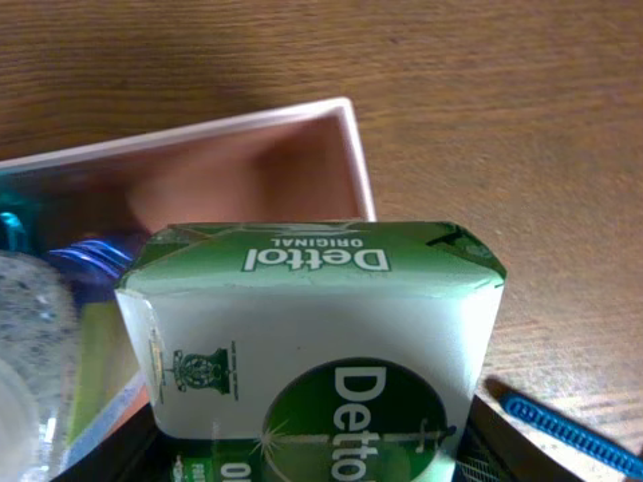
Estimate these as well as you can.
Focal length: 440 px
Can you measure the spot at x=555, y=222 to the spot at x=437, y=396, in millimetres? A string stretched from the spot at x=555, y=222 to the spot at x=437, y=396 would measure 195 millimetres.
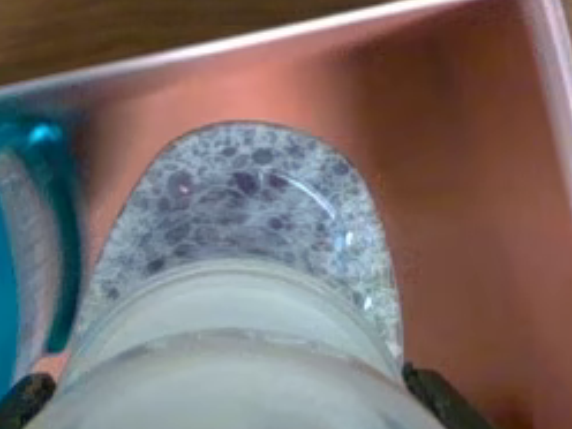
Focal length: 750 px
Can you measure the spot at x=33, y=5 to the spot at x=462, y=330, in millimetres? A string stretched from the spot at x=33, y=5 to the spot at x=462, y=330 would measure 204 millimetres.
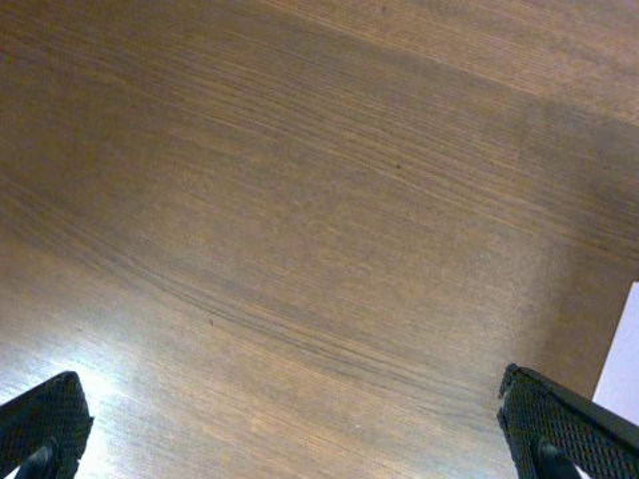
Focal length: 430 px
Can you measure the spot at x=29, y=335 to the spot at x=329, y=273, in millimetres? A string stretched from the spot at x=29, y=335 to the spot at x=329, y=273 would measure 301 millimetres.
